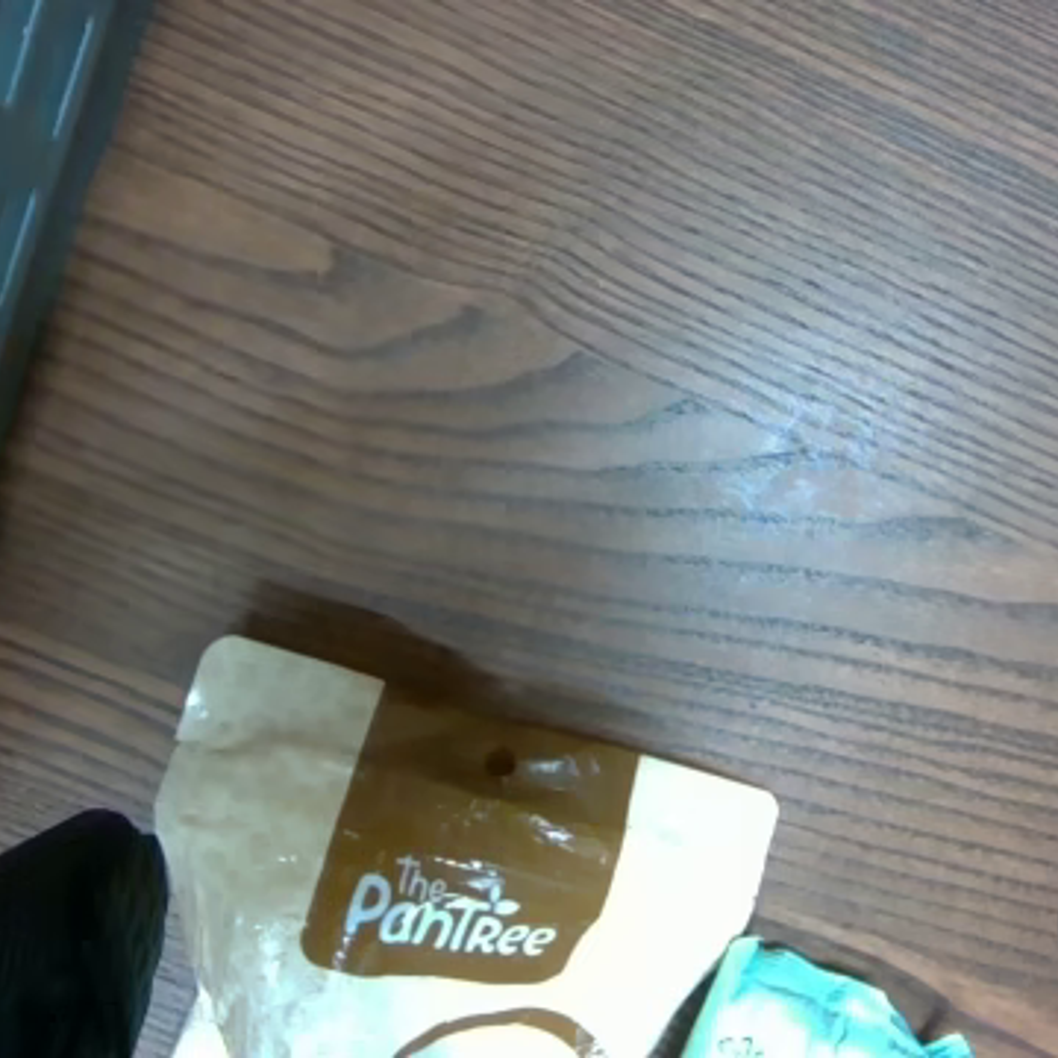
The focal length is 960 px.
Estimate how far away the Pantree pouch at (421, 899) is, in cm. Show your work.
True size ≈ 14.3 cm
Endpoints: (156, 823), (698, 979)
Apparent size = sqrt((698 - 156)^2 + (979 - 823)^2) = 564 px
Distance from the camera = focal length * true size / apparent size = 960 * 14.3 / 564 = 24.3 cm
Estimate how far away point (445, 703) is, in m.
0.256
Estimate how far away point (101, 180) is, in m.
0.237
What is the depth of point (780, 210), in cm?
24.9
